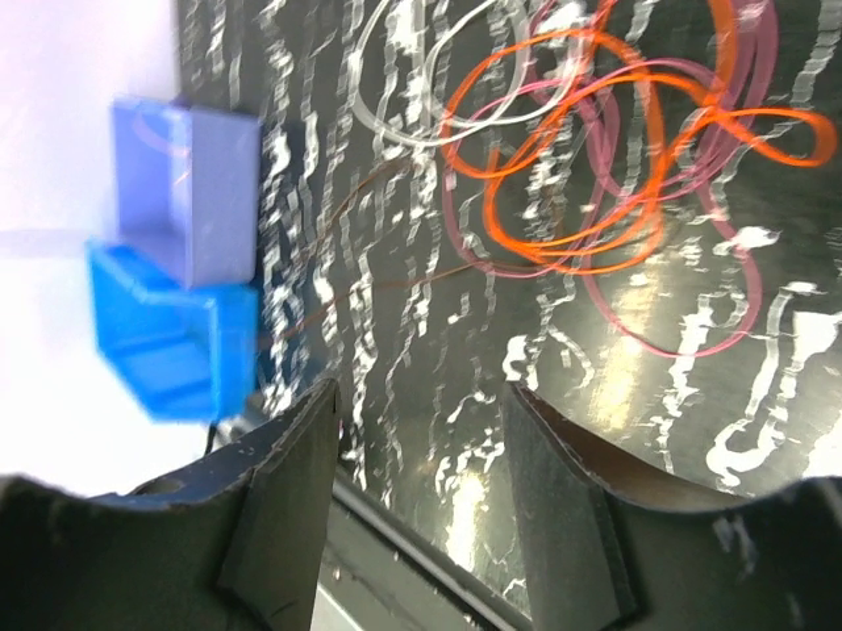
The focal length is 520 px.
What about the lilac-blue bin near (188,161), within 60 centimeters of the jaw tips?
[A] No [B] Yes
[B] Yes
